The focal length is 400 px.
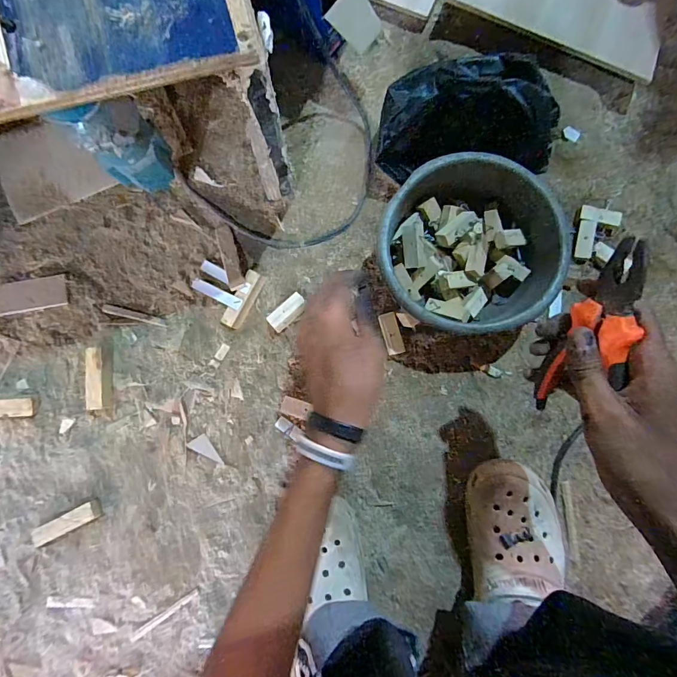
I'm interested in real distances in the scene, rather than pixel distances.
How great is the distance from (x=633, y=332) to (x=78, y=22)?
1.459 ft

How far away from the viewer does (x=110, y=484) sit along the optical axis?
51.2 cm

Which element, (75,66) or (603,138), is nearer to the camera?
(75,66)

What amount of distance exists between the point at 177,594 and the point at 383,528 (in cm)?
25.3

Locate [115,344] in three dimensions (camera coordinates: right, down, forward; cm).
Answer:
(-28.6, 0.7, 52.3)

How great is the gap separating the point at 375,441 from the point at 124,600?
13.61 inches

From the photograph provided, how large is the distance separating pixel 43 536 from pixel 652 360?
0.66 meters

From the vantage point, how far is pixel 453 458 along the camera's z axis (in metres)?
0.48

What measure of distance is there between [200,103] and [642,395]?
0.61m

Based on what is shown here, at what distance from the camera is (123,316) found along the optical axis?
526mm

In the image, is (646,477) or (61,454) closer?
(646,477)

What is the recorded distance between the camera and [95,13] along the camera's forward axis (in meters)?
0.28

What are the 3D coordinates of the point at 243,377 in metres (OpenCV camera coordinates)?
(-0.118, 0.047, 0.506)

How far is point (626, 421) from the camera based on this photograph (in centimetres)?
25.6

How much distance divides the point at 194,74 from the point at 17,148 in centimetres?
41.0

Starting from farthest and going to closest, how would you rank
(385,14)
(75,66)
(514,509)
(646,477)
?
(385,14)
(514,509)
(75,66)
(646,477)

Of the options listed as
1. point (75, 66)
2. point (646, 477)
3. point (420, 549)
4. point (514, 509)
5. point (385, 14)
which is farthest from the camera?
point (385, 14)

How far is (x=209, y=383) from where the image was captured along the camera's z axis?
0.51 m

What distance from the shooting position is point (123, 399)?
515mm

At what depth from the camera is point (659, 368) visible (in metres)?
0.26

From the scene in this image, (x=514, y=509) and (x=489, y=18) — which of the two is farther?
(x=489, y=18)

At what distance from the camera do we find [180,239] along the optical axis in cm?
53.4

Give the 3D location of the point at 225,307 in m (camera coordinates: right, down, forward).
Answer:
(-0.144, -0.040, 0.513)
